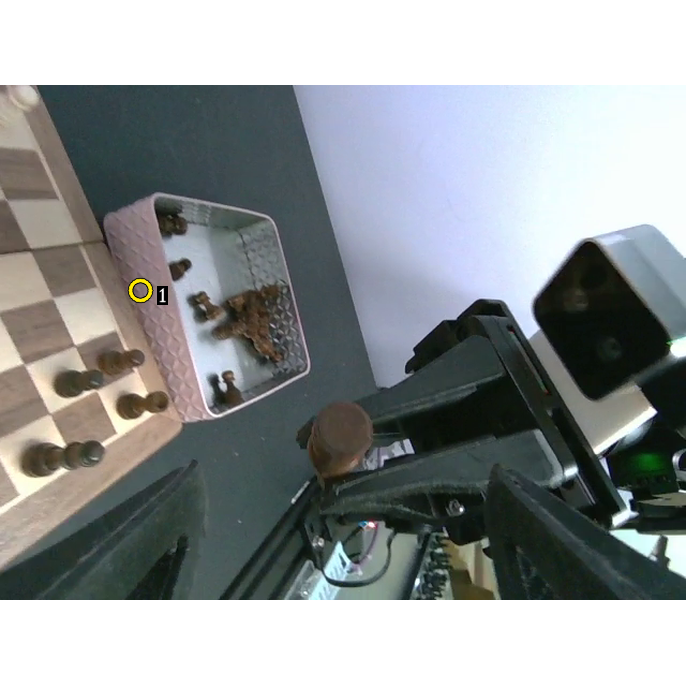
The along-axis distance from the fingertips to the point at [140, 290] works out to two hundred twenty millimetres.
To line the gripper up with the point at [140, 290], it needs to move one hundred fifty-three millimetres to the left.
